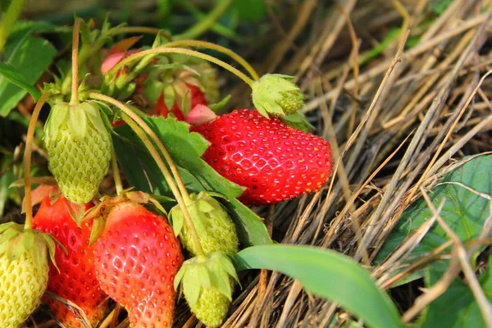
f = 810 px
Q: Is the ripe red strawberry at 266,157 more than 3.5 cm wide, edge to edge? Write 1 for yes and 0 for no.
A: 0
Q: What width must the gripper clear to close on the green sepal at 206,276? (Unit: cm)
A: Maybe 1.4 cm.
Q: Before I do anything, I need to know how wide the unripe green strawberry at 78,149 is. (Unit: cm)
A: About 1.5 cm.
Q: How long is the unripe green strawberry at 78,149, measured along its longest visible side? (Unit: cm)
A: 2.4 cm.
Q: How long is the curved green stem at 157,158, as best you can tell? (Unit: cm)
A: About 4.7 cm.
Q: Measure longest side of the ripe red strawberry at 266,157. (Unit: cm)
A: It measures roughly 3.7 cm.
